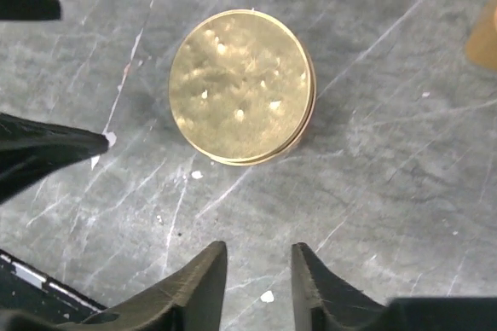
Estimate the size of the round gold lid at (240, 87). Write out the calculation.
Actual size ≈ 8.1 cm
Edge pixels: (188, 140), (293, 35)
Apparent size = √((293 - 188)² + (140 - 35)²) = 148 px
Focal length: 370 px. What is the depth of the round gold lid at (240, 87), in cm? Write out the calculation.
Depth = focal length × actual size / apparent size = 370 × 8.1 / 148 = 20.2 cm
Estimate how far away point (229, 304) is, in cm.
28.6
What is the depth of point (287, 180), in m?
0.270
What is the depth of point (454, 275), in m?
0.254
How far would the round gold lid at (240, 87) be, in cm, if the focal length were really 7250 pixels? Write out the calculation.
Depth = focal length × actual size / apparent size = 7250 × 8.1 / 148 = 396.8 cm
